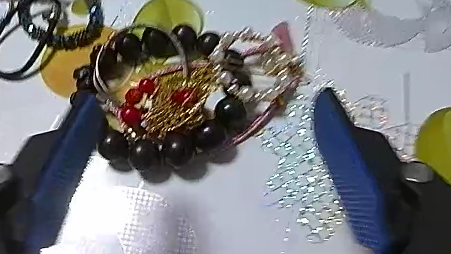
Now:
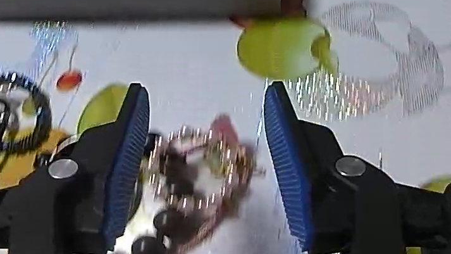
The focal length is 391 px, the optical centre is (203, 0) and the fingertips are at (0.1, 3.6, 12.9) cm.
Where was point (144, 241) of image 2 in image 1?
[206, 126]
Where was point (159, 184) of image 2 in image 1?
[221, 75]
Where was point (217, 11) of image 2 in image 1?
out of view
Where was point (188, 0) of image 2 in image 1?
out of view
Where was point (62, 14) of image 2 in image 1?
out of view
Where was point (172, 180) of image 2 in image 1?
[234, 73]
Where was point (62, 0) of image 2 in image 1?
out of view
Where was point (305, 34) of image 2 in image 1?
out of view
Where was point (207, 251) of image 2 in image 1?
[258, 142]
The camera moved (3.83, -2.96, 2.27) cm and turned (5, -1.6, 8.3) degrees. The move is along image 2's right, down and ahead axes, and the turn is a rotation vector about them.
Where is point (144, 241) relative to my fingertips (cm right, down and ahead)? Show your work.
Same point in image 1: (206, 126)
Lens distortion: too large to triangulate
Depth ≈ 13.0 cm
Right of the camera ≈ -2.3 cm
Down from the camera ≈ 9.4 cm
Offset = (right, down, depth) − fingertips = (-2.3, 9.4, 13.0) − (0.1, 3.6, 12.9) = (-2.4, 5.8, 0.1) cm
Is that point where the fingertips would close? no
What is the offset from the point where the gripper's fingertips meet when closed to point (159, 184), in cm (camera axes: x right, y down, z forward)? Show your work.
Same point in image 1: (221, 75)
Lens distortion: large, but it mostly cancels out here
Without the rotation = (221, 75) rotated by (-5, 1.6, -8.3) degrees = (246, 107)
Parallax in x = 246 − 159 = 87 px
Pixels from centre = 246 − 203 = 43 px
Depth = (focal length × move right − pixels from centre × move ahead) / parallax = (391 × 3.83 − 43 × 2.27) / 87 = (1497.53 − 97.61) / 87 = 1399.92 / 87 = 16.1 cm
Right of the camera ≈ -2.0 cm
Down from the camera ≈ 8.3 cm
Offset = (right, down, depth) − fingertips = (-2.0, 8.3, 16.1) − (0.1, 3.6, 12.9) = (-2.1, 4.7, 3.2) cm
Is that point where the fingertips would close? no
